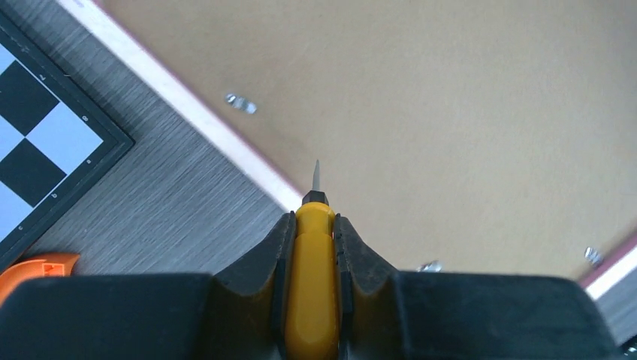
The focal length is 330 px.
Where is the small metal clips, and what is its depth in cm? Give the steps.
Pixel: (240, 103)
Edge pixels: (226, 97), (256, 110)
Span in pixels = √((256 - 226)² + (110 - 97)²) = 33 px
Real span ≈ 2.3 cm
Depth = focal length · real span / span in pixels = 330 · 2.3 / 33 = 23.0 cm
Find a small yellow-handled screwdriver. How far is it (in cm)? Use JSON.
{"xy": [313, 292], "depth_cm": 8.8}
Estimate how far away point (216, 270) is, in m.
0.27
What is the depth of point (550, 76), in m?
0.24
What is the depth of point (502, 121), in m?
0.24
